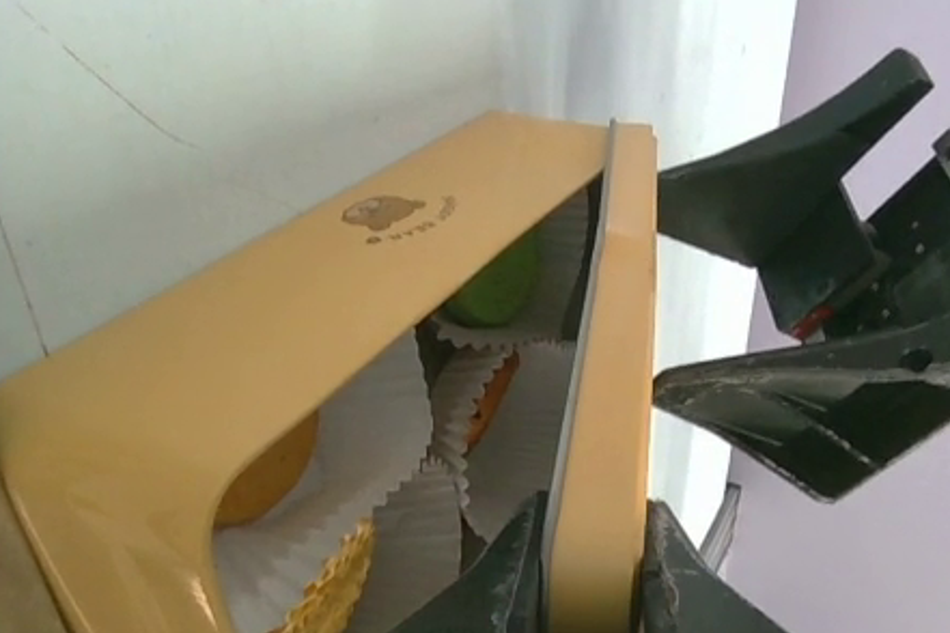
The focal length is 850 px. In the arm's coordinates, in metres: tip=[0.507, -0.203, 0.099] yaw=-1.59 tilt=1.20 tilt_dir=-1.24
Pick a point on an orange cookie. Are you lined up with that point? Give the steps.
Orange cookie: pixel (270, 479)
Spot straight below the gripper: (227, 411)
Gap right in the image ≈ 0.005 m
Gap up in the image ≈ -0.022 m
Image right, in the arm's axes = (cos(yaw), sin(yaw)) = (cos(-1.59), sin(-1.59)) = (-0.019, -1.000)
Image up, in the arm's axes = (-sin(yaw), cos(yaw)) = (1.000, -0.019)
Move = gap right × image right + gap up × image up = 0.005 × (-0.019, -1.000) + (-0.022) × (1.000, -0.019) = (-0.022, -0.005) m
Goal = tip + move = (0.507, -0.203) + (-0.022, -0.005) = (0.485, -0.208) m
Distance to move = √((-0.022)² + (-0.005)²) = 0.023 m
Lined up (within 0.02 m)? 0.023 ≥ 0.02, so no
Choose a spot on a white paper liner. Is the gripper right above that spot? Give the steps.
White paper liner: pixel (373, 425)
Spot straight below the gripper: (227, 411)
Gap right in the image ≈ 0.035 m
Gap up in the image ≈ -0.023 m
Image right, in the arm's axes = (cos(yaw), sin(yaw)) = (cos(-1.59), sin(-1.59)) = (-0.019, -1.000)
Image up, in the arm's axes = (-sin(yaw), cos(yaw)) = (1.000, -0.019)
Move = gap right × image right + gap up × image up = 0.035 × (-0.019, -1.000) + (-0.023) × (1.000, -0.019) = (-0.024, -0.035) m
Goal = tip + move = (0.507, -0.203) + (-0.024, -0.035) = (0.483, -0.238) m
Distance to move = √((-0.024)² + (-0.035)²) = 0.042 m
Lined up (within 0.02 m)? 0.042 ≥ 0.02, so no
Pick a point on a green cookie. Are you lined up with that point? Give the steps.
Green cookie: pixel (490, 302)
Spot straight below the gripper: (227, 411)
Gap right in the image ≈ 0.102 m
Gap up in the image ≈ -0.019 m, after correcting for the viewing angle (in raw pixels, the point is above the landing spot)
Image right, in the arm's axes = (cos(yaw), sin(yaw)) = (cos(-1.59), sin(-1.59)) = (-0.019, -1.000)
Image up, in the arm's axes = (-sin(yaw), cos(yaw)) = (1.000, -0.019)
Move = gap right × image right + gap up × image up = 0.102 × (-0.019, -1.000) + (-0.019) × (1.000, -0.019) = (-0.021, -0.102) m
Goal = tip + move = (0.507, -0.203) + (-0.021, -0.102) = (0.486, -0.305) m
Distance to move = √((-0.021)² + (-0.102)²) = 0.104 m
Lined up (within 0.02 m)? 0.104 ≥ 0.02, so no
